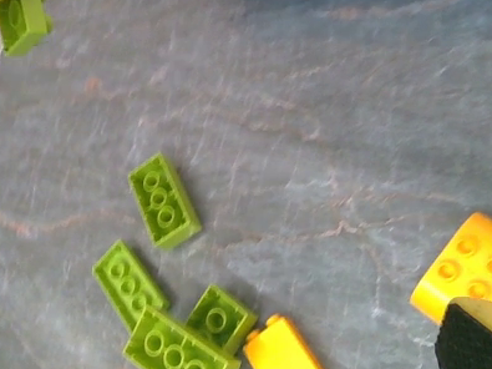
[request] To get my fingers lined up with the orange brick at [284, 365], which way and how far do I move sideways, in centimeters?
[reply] 5.0 cm to the right.
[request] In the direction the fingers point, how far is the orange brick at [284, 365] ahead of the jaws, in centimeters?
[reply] Approximately 12.2 cm.
